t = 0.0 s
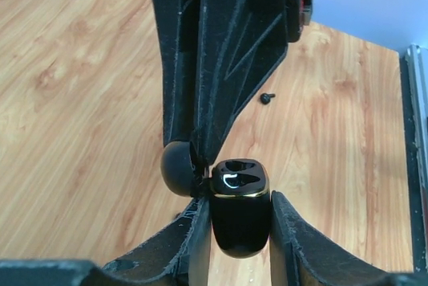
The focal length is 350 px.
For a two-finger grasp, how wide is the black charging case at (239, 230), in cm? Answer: Something like 2.2 cm.
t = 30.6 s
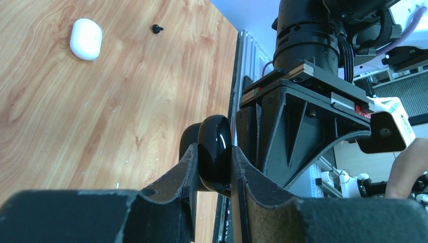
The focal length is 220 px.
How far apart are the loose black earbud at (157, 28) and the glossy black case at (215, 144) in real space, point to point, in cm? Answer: It comes to 40.0 cm.
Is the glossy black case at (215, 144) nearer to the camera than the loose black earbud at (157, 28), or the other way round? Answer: The glossy black case sits closer.
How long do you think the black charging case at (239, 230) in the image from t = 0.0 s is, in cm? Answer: It's about 3.8 cm long.
